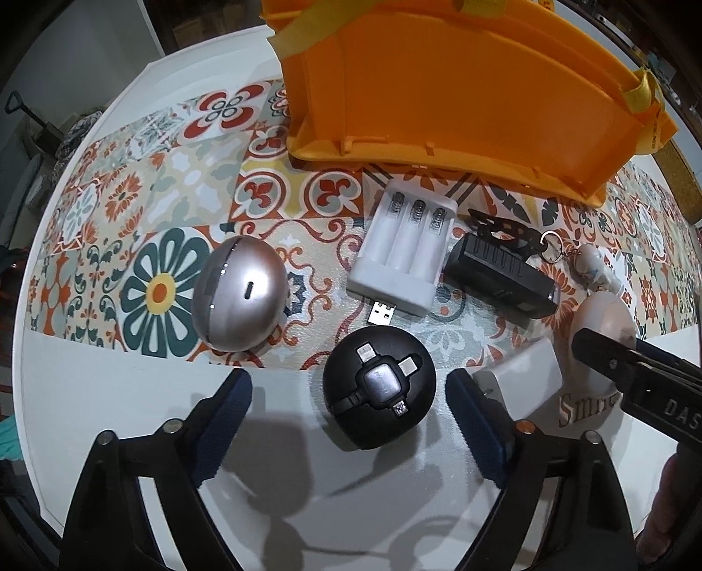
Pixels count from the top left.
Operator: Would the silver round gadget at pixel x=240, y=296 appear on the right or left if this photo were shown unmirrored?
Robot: Left
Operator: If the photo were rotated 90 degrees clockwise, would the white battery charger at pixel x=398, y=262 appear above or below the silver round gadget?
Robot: Below
